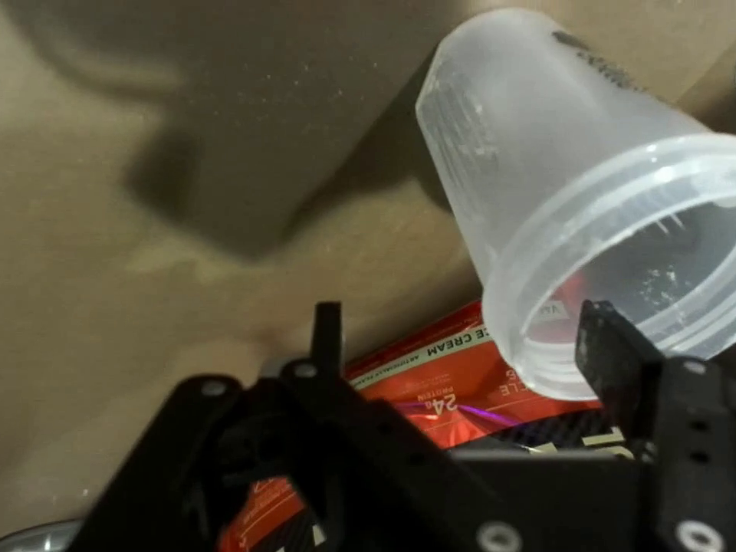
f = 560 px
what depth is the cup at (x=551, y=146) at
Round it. Roughly 6 inches from the viewpoint.
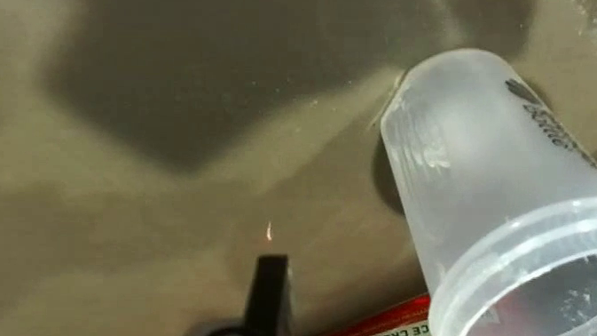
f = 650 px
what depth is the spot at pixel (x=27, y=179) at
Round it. Roughly 12 inches from the viewpoint.
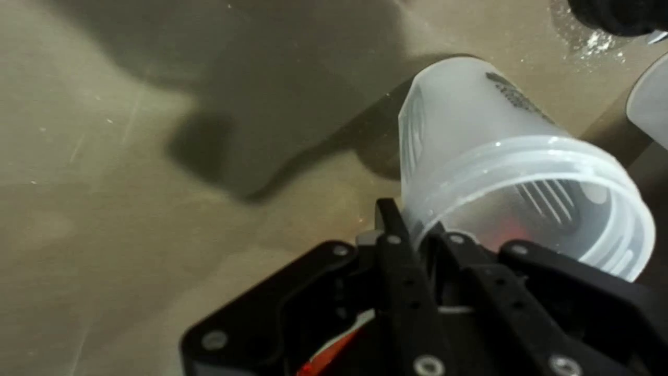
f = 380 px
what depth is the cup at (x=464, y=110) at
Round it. Roughly 7 inches from the viewpoint.
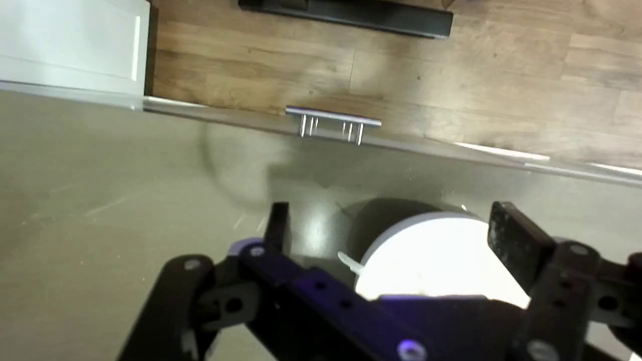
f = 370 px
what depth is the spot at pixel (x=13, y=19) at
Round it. Roughly 25 inches from the viewpoint.
